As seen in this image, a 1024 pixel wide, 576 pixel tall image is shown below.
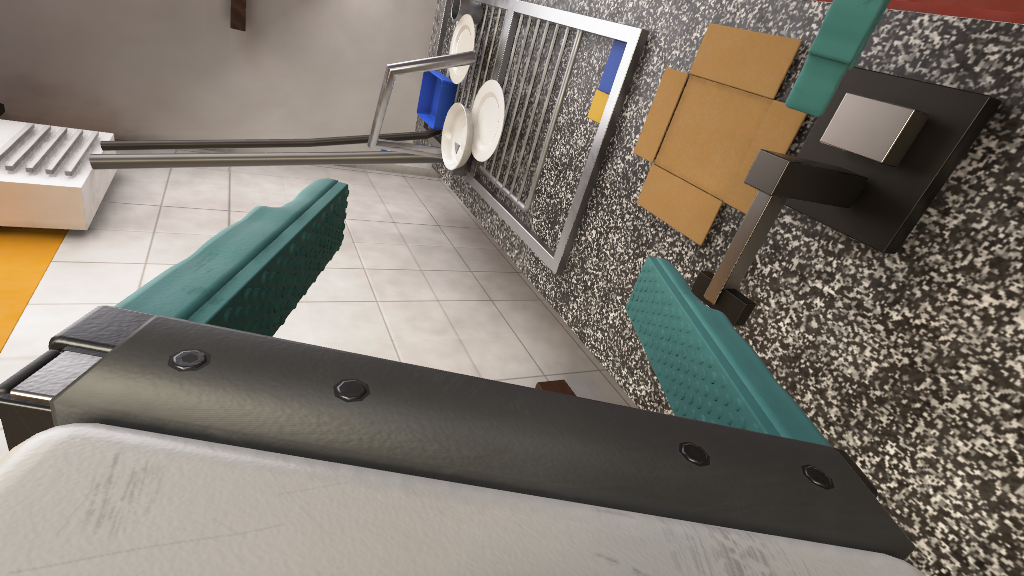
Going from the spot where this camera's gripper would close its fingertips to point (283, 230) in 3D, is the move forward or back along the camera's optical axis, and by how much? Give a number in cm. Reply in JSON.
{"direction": "back", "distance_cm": 5.8}

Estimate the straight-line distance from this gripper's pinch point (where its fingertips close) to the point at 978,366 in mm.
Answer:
616

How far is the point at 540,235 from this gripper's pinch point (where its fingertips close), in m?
1.101

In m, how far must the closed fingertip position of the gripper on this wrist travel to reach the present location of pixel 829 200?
0.554

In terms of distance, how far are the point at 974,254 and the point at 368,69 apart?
2345 mm

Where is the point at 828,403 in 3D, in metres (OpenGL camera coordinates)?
(0.421, -0.154, -0.660)

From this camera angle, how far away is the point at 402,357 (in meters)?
1.335

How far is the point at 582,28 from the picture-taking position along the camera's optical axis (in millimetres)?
1095

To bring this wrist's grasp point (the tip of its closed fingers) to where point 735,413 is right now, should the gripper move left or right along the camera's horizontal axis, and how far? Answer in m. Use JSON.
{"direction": "right", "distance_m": 0.058}

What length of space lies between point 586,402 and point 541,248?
1165mm

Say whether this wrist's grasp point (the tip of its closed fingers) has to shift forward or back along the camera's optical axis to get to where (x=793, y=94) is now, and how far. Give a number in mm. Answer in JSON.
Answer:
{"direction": "forward", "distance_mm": 151}

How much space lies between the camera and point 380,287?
1.610m

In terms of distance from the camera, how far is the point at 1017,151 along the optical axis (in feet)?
1.648

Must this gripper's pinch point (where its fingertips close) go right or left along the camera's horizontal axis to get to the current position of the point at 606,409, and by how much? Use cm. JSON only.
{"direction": "right", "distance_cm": 2.1}

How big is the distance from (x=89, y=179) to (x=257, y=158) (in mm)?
446

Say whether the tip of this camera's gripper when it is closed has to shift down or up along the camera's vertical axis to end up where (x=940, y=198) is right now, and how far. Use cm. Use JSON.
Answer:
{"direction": "up", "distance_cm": 8.6}

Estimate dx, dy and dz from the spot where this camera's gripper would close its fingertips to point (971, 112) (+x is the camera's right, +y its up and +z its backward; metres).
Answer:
(0.479, 0.167, -0.325)

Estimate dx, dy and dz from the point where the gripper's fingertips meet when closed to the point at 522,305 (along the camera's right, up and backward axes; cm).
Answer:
(4.3, -7.6, -157.4)

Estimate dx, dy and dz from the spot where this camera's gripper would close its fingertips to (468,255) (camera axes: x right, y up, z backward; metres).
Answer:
(-0.169, 0.117, -1.810)

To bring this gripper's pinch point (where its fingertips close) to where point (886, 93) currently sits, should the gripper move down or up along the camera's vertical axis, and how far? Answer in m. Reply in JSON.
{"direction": "up", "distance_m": 0.212}
